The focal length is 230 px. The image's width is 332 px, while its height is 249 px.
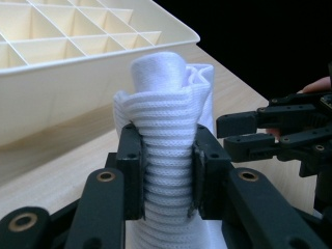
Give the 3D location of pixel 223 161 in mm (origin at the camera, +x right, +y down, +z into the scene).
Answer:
(17, 11, 71)

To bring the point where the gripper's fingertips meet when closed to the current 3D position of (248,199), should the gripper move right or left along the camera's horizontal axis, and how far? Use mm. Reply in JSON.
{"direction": "right", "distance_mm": 22}

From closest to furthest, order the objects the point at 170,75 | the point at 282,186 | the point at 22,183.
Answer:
the point at 170,75
the point at 22,183
the point at 282,186

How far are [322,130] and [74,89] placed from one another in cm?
19.6

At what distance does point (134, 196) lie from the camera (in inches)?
2.98

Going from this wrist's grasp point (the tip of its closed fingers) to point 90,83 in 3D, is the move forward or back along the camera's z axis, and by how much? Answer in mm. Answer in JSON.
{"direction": "forward", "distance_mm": 62}

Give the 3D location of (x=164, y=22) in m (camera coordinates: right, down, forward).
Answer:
(-0.003, -0.151, 0.333)

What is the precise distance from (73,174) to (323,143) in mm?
194

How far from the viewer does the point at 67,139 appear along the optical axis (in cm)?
19.3

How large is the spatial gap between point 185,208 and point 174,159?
0.019 metres

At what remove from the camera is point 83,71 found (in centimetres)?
15.7

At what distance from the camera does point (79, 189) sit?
169mm

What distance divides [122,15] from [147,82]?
0.307 m

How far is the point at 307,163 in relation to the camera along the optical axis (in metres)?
0.181

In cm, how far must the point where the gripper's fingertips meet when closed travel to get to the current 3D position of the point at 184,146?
3.1

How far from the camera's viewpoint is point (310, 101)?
0.233m

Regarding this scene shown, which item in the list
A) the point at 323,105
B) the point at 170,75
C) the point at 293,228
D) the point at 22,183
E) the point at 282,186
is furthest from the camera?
the point at 282,186

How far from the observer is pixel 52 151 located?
178mm

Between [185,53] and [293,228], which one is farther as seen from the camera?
[185,53]

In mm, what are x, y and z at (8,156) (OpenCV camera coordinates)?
(-118, 24, 157)

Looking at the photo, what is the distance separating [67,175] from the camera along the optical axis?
17.1 centimetres

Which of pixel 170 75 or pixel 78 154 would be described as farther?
pixel 78 154

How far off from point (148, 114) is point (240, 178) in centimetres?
3.6

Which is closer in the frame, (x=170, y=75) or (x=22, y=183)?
(x=170, y=75)

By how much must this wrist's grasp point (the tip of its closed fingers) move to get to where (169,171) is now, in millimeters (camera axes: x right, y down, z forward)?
(2, 10, -29)

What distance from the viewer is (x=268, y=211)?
0.056 meters

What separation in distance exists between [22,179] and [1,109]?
0.056 m
